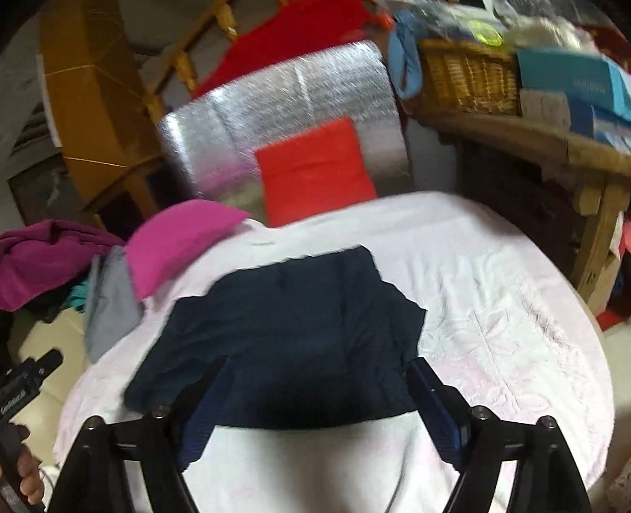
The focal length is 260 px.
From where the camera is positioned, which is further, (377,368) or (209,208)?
(209,208)

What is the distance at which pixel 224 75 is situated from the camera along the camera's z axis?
2.780 feet

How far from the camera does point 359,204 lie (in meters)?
0.834

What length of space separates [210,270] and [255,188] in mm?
531

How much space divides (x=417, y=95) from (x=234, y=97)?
70.5 centimetres

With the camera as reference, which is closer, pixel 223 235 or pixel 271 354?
pixel 271 354

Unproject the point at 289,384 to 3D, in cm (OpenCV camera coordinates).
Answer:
(-3.5, 16.7, 31.7)

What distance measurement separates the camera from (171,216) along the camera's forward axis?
736 mm

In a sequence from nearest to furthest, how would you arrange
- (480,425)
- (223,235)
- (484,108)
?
(480,425)
(484,108)
(223,235)

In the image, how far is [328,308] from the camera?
0.408m

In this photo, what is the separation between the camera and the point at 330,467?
23.6 cm

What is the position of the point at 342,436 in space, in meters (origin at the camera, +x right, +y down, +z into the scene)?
(0.033, 0.217, 0.265)

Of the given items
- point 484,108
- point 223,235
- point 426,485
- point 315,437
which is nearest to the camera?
point 426,485

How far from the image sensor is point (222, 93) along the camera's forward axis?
88.1 cm

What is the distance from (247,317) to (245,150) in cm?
85.1

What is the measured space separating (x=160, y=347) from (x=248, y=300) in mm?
210

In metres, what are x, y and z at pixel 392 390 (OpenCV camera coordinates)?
(0.092, 0.158, 0.275)

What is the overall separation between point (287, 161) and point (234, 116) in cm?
31.6

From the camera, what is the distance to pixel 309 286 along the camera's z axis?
44.6 cm

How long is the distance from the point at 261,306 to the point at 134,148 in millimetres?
1004

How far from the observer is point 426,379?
0.090 metres

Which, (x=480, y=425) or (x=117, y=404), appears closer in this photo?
(x=480, y=425)

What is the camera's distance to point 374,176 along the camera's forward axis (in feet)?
3.449
